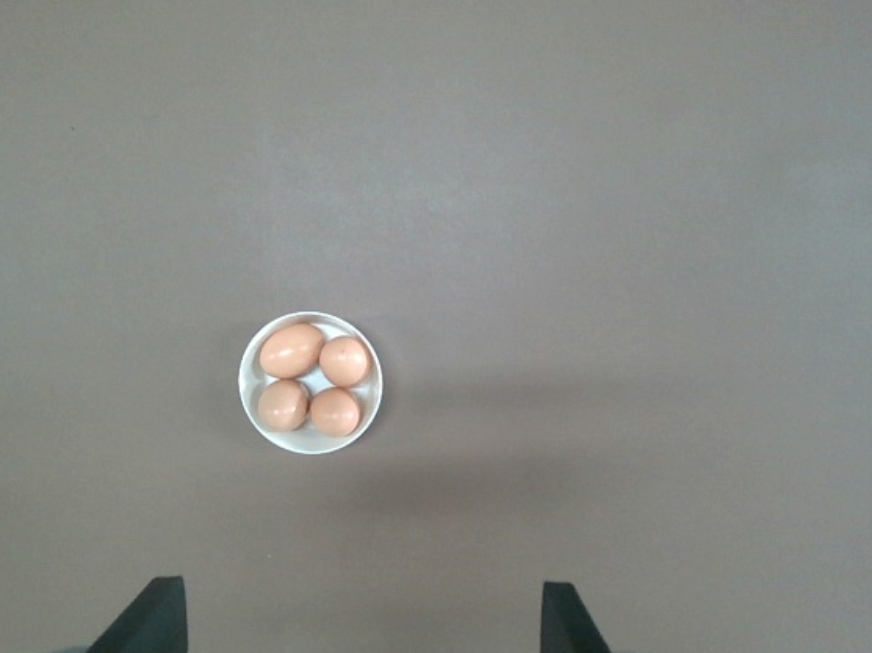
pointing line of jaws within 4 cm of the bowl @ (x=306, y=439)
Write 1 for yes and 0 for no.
0
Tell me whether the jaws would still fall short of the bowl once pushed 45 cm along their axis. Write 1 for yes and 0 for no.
0
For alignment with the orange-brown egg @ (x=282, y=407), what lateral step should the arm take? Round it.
Maybe 9 cm to the left.
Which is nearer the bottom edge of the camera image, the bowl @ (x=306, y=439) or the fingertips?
The fingertips are nearer the bottom of the camera image than the bowl @ (x=306, y=439).
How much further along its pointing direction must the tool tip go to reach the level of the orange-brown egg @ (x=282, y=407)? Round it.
Around 34 cm forward.
